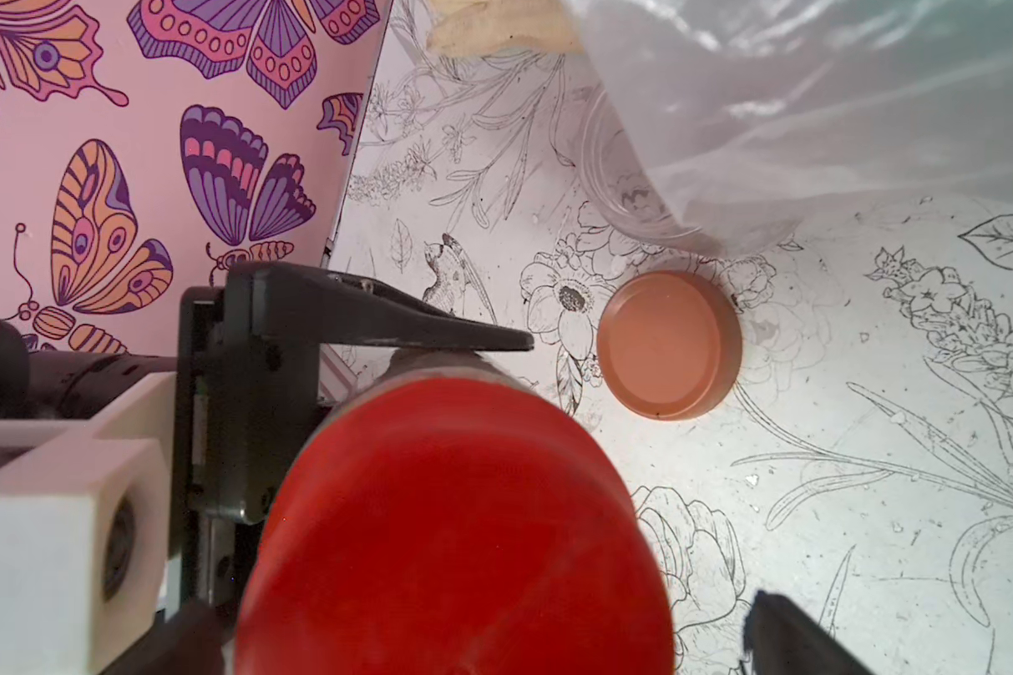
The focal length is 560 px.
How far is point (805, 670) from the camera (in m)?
0.08
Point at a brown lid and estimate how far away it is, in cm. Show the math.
Pixel: (671, 328)
Endpoints: (597, 345), (741, 345)
Size in the image = 741 - 597 = 144 px
True size ≈ 8.2 cm
Depth = focal length · true size / size in the image = 560 · 8.2 / 144 = 31.9 cm
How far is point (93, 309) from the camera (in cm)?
58.6
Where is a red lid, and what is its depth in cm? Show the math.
Pixel: (454, 637)
Endpoints: (244, 600), (666, 600)
Size in the image = 666 - 244 = 422 px
True size ≈ 6.3 cm
Depth = focal length · true size / size in the image = 560 · 6.3 / 422 = 8.4 cm
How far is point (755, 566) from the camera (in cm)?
30.3
